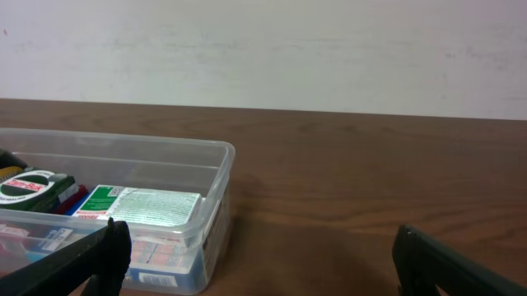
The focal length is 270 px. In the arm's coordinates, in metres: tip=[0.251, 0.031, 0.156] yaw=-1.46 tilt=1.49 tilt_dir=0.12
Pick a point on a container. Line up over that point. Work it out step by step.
Container: pixel (216, 189)
Spot straight below the gripper: below the picture
Gap right in the picture: about -0.042 m
Gap up in the picture: about 0.112 m
Picture right, in the arm's axes = (cos(yaw), sin(yaw)) = (cos(-1.46), sin(-1.46)) = (0.111, -0.994)
Picture up, in the arm's axes = (-sin(yaw), cos(yaw)) = (0.994, 0.111)
Move = gap right * picture right + gap up * picture up = -0.042 * (0.111, -0.994) + 0.112 * (0.994, 0.111) = (0.107, 0.054) m
Goal = tip + move = (0.251, 0.031) + (0.107, 0.054) = (0.358, 0.085) m
Distance to move = sqrt(0.107^2 + 0.054^2) = 0.120 m
Lined up already (within 0.02 m)? 0.120 >= 0.02, so no
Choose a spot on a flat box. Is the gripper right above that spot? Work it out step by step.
Flat box: pixel (141, 205)
Spot straight below the gripper: below the picture
Gap right in the picture: about -0.126 m
Gap up in the picture: about 0.136 m
Picture right, in the arm's axes = (cos(yaw), sin(yaw)) = (cos(-1.46), sin(-1.46)) = (0.111, -0.994)
Picture up, in the arm's axes = (-sin(yaw), cos(yaw)) = (0.994, 0.111)
Move = gap right * picture right + gap up * picture up = -0.126 * (0.111, -0.994) + 0.136 * (0.994, 0.111) = (0.121, 0.140) m
Goal = tip + move = (0.251, 0.031) + (0.121, 0.140) = (0.372, 0.171) m
Distance to move = sqrt(0.121^2 + 0.140^2) = 0.185 m
Lined up (within 0.02 m)? 0.185 >= 0.02, so no
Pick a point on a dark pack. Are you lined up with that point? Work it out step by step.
Dark pack: pixel (30, 185)
Spot straight below the gripper: below the picture
Gap right in the picture: about -0.252 m
Gap up in the picture: about 0.157 m
Picture right, in the arm's axes = (cos(yaw), sin(yaw)) = (cos(-1.46), sin(-1.46)) = (0.111, -0.994)
Picture up, in the arm's axes = (-sin(yaw), cos(yaw)) = (0.994, 0.111)
Move = gap right * picture right + gap up * picture up = -0.252 * (0.111, -0.994) + 0.157 * (0.994, 0.111) = (0.128, 0.268) m
Goal = tip + move = (0.251, 0.031) + (0.128, 0.268) = (0.379, 0.299) m
Distance to move = sqrt(0.128^2 + 0.268^2) = 0.297 m
Lined up (within 0.02 m)? 0.297 >= 0.02, so no
